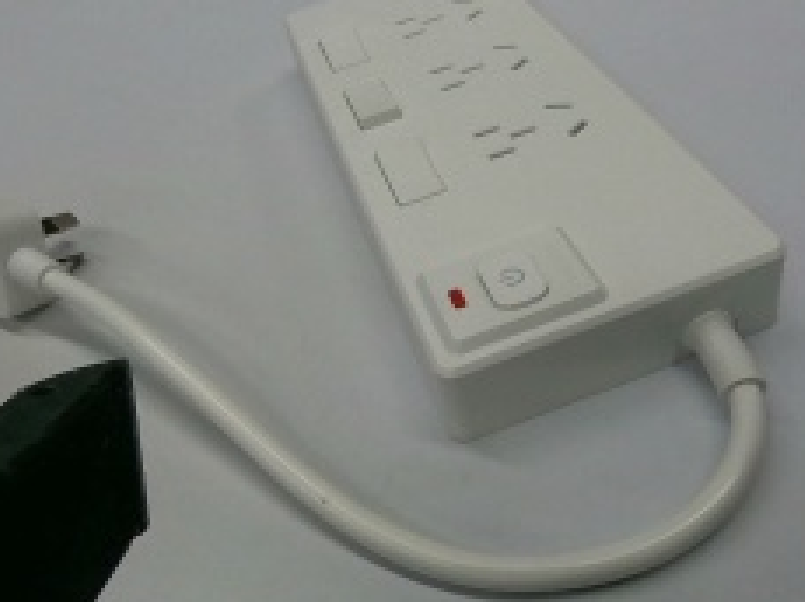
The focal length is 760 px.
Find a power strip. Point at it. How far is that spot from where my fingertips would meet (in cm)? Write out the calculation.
Where the fingertips would meet: pixel (482, 379), depth ≈ 11.2 cm
Power strip: pixel (565, 239), depth ≈ 18.4 cm
Forward = object depth - fingertip depth = 18.4 - 11.2 = 7.2 cm
Right of the fingertips ≈ 2.6 cm
Down from the fingertips ≈ -3.0 cm
Distance = √(forward² + right² + down²) = √(7.2² + 2.6² + (-3.0)²) = 8.2 cm
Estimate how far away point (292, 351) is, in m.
0.214
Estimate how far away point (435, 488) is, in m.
0.175
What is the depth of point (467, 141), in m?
0.223
